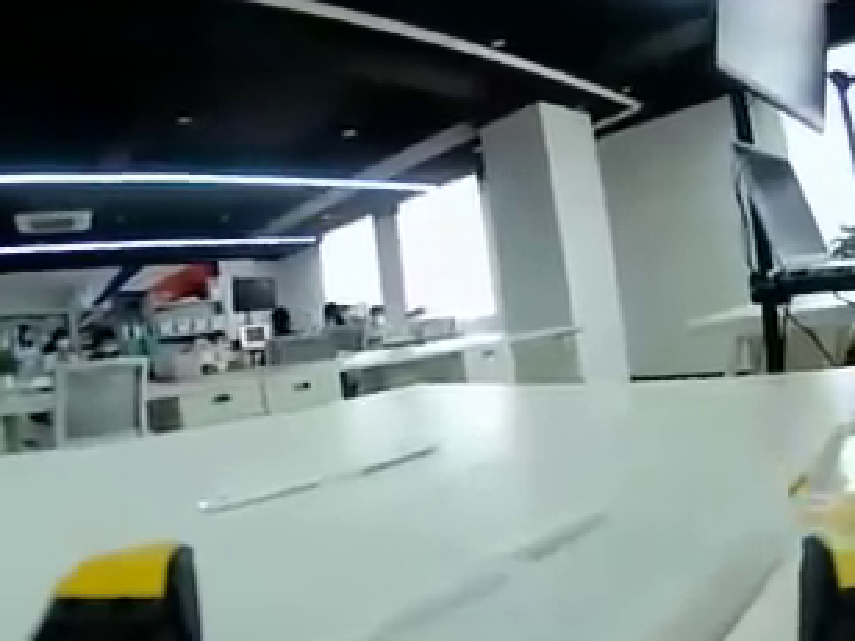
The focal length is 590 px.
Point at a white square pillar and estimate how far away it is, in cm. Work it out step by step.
Position in the image: (542, 170)
Endpoints: (492, 252), (608, 238)
Size in the image = sqrt((608 - 492)^2 + (252 - 238)^2) = 117 px
True size: about 103.0 cm
Distance = focal length * true size / size in the image = 590 * 103.0 / 117 = 519.4 cm
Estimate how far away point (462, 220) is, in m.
6.463
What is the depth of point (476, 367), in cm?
356.2
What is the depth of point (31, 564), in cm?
32.6
